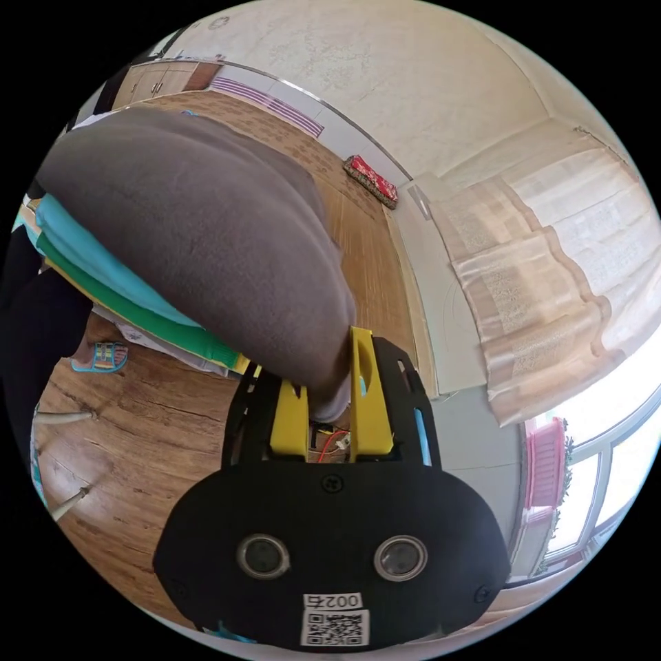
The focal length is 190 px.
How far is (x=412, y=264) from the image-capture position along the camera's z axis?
119.9cm

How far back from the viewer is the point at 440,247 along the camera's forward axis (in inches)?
42.25

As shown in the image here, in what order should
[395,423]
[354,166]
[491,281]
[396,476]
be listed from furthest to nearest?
[354,166]
[491,281]
[395,423]
[396,476]

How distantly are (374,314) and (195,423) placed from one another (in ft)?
2.73

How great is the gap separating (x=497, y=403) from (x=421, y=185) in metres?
1.96

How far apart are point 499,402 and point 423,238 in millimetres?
1143

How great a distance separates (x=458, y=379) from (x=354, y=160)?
188.8 cm

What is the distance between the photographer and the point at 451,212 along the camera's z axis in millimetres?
1095

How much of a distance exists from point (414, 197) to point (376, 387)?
2024 mm

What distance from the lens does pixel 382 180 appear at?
152.8cm

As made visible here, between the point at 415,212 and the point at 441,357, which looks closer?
the point at 441,357

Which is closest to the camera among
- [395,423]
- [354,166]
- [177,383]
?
[395,423]

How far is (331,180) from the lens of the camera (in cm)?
98.7

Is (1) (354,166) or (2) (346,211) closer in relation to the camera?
(2) (346,211)

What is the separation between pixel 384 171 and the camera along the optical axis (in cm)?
153.8

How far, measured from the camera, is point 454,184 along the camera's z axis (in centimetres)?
123.7

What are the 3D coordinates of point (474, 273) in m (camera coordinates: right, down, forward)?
(0.754, -0.322, 0.831)

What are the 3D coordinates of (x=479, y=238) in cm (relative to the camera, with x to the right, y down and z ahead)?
(88.8, -57.4, 88.0)

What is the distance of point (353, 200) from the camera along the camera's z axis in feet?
3.48

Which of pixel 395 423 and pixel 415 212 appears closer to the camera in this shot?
pixel 395 423

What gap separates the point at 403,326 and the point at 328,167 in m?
1.25

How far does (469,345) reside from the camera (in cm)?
77.3

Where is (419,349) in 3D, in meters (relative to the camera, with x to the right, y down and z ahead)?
(0.385, 0.069, 0.803)
